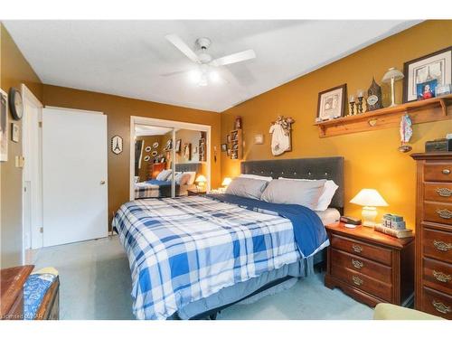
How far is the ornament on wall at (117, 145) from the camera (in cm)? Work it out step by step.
Edge pixels: (116, 135), (116, 154)
Real size ≈ 35.5 cm
Apparent size = 154 − 135 = 19 px
Focal length ≈ 200 px
Distance = focal length × real size / apparent size = 200 × 35.5 / 19 = 373.7 cm
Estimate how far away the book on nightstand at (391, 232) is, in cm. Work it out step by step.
Edge pixels: (373, 228), (412, 235)
Real size ≈ 33.5 cm
Apparent size = √((412 − 373)² + (235 − 228)²) = 40 px
Distance = focal length × real size / apparent size = 200 × 33.5 / 40 = 167.5 cm
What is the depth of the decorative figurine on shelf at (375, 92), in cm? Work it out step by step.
Edge pixels: (373, 77), (375, 110)
Real size ≈ 32.8 cm
Apparent size = √((375 − 373)² + (110 − 77)²) = 33 px
Distance = focal length × real size / apparent size = 200 × 32.8 / 33 = 198.8 cm
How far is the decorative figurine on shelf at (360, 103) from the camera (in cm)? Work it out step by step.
Edge pixels: (360, 91), (360, 113)
Real size ≈ 24.5 cm
Apparent size = 113 − 91 = 22 px
Distance = focal length × real size / apparent size = 200 × 24.5 / 22 = 222.7 cm
